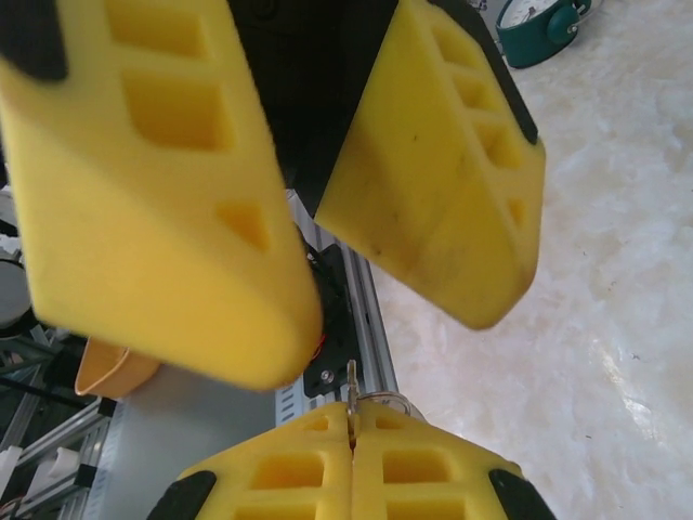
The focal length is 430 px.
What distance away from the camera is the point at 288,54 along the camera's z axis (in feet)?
0.339

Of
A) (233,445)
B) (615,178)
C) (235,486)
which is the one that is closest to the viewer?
(235,486)

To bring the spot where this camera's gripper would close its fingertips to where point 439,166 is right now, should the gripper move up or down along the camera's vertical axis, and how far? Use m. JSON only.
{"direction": "up", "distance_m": 0.054}

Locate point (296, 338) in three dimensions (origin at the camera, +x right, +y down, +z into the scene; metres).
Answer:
(-0.005, 0.008, 0.045)

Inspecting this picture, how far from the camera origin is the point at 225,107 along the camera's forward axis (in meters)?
0.049

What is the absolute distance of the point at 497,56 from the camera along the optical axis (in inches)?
3.67

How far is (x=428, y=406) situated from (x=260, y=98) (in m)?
0.309

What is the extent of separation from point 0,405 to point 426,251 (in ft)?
10.212

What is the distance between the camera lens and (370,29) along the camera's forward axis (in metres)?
0.092

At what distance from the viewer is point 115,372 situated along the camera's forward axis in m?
0.647

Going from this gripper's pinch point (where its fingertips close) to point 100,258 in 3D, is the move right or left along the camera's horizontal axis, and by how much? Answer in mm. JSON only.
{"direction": "left", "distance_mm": 27}

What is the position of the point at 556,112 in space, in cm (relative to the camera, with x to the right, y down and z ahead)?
(22.3, -16.2, 44.9)

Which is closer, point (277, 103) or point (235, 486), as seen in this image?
point (235, 486)

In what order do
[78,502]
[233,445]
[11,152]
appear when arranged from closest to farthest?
[11,152] < [233,445] < [78,502]

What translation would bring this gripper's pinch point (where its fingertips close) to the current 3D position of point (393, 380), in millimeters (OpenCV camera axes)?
(43, 72, 300)

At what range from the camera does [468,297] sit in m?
0.076

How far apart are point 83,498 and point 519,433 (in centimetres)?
65.2

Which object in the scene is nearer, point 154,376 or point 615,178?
point 615,178

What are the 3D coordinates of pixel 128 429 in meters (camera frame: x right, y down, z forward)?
(-0.341, 0.257, 0.658)

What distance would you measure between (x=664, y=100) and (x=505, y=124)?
402 mm

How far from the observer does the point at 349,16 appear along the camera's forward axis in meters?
0.099

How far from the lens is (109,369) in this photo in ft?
2.440

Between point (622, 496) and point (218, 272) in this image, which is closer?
point (218, 272)

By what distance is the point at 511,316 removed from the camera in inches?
13.90

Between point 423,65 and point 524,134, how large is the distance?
24 millimetres

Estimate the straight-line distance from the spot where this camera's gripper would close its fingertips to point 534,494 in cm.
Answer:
4.3

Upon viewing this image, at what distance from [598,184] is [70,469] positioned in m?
0.830
